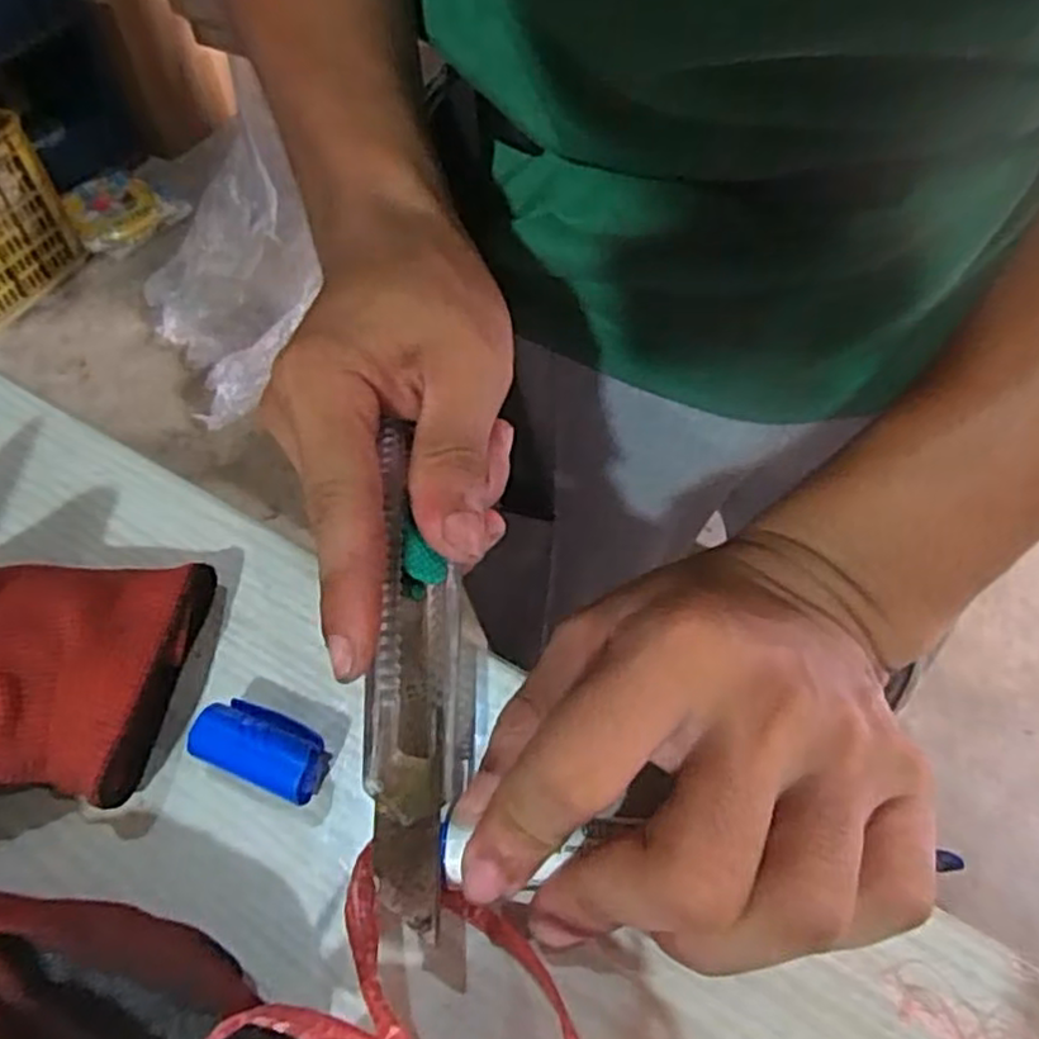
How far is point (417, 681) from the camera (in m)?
0.214
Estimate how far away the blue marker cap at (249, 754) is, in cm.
22.5
